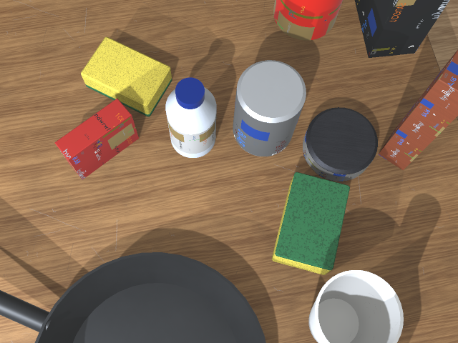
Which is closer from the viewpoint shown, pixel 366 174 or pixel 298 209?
pixel 298 209

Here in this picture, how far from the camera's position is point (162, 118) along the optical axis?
70.5cm

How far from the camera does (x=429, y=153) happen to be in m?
0.702

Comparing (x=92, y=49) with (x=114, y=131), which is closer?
(x=114, y=131)

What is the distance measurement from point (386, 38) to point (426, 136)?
16.1 cm

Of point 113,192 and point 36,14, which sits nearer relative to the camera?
point 113,192

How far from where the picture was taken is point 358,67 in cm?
73.7

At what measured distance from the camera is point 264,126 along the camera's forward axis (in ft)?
1.981

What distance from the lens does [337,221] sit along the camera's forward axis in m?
0.629

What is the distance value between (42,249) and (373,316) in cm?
37.2

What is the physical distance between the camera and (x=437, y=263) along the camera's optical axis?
2.159ft

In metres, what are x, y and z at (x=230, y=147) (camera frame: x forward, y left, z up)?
(0.696, -0.001, 0.029)

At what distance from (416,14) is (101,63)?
1.229 feet

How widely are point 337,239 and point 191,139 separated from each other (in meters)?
0.195

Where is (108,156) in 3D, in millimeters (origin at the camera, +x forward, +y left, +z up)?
(673, 142, 18)

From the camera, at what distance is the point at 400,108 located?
720 mm

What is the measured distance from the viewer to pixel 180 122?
60.3cm

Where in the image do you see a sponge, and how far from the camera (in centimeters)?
(127, 76), 68.4 centimeters
